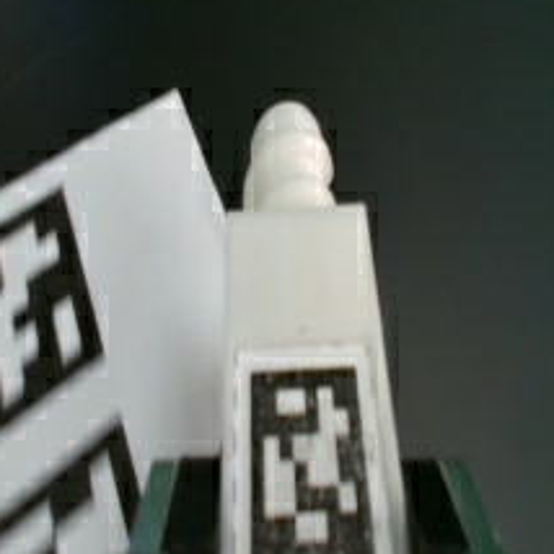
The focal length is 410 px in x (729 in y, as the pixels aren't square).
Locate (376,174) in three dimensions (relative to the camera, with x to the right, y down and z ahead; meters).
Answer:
(0.042, -0.024, 0.171)

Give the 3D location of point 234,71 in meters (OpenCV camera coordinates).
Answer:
(-0.019, -0.052, 0.182)

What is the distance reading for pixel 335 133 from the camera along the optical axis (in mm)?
176

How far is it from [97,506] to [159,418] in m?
0.022

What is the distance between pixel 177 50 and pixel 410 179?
10.7 centimetres

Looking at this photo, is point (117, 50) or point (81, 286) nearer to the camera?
point (81, 286)

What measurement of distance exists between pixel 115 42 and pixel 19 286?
2.91 inches

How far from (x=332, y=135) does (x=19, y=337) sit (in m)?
0.125

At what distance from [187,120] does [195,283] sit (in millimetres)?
45

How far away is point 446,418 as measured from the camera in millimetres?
141

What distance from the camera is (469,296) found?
0.514 ft

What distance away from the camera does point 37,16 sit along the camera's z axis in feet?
0.598

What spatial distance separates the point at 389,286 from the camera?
0.155m

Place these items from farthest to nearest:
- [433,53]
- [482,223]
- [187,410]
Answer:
[433,53] > [482,223] > [187,410]

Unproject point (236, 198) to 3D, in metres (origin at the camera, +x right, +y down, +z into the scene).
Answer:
(-0.016, -0.018, 0.161)

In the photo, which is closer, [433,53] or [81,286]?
[81,286]

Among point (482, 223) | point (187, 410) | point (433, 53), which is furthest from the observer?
point (433, 53)

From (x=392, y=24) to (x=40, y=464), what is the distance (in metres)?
0.180

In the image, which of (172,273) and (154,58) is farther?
(154,58)

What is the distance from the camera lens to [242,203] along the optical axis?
6.33 inches

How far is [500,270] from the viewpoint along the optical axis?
16.2cm

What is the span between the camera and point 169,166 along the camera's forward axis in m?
0.163

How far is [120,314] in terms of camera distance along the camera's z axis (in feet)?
0.465
